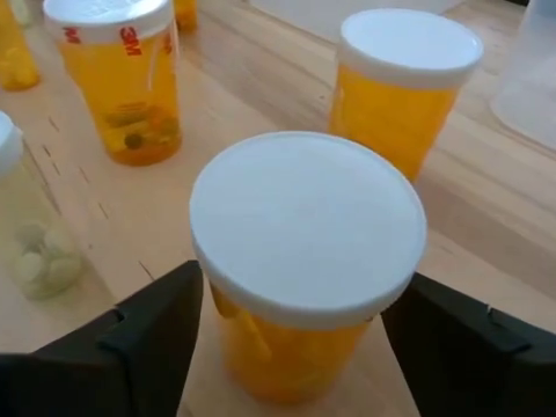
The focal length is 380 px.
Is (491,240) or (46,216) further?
(491,240)

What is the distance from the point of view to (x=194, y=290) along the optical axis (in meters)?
0.091

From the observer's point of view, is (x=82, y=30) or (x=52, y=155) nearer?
(x=82, y=30)

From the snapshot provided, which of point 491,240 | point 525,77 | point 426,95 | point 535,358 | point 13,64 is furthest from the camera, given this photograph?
point 525,77

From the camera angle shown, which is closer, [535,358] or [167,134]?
[535,358]

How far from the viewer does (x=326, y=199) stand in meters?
0.072

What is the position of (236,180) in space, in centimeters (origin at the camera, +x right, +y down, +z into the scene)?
(-0.8, -0.6, 7.4)

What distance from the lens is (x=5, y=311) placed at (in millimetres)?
123

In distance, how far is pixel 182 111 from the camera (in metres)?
0.204

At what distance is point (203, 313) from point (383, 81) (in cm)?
9.5

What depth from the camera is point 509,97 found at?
0.219 metres

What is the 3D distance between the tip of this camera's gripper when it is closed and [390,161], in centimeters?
6.1

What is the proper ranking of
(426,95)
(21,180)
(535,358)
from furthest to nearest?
(426,95)
(21,180)
(535,358)

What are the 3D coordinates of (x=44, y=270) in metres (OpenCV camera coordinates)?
(-0.077, 0.020, 0.119)

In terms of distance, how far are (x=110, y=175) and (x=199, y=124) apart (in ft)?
0.178

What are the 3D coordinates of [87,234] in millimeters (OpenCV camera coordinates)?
(-77, 10, 146)

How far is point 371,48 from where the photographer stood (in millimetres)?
118

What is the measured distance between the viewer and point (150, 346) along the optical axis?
0.066m

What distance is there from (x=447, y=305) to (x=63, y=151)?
18.0 cm

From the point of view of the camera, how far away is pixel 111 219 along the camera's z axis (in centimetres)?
15.2

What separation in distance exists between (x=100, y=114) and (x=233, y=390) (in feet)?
0.397

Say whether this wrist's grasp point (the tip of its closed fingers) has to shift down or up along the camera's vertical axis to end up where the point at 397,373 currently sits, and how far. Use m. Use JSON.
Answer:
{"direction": "down", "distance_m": 0.032}

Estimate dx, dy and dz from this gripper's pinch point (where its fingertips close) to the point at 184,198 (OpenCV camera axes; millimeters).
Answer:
(-46, -24, 52)

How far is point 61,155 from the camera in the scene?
17.6cm

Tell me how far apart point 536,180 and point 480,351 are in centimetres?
14.6

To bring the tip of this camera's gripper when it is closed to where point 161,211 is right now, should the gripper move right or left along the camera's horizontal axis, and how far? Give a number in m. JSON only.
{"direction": "left", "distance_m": 0.054}

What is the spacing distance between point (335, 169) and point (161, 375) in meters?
0.054
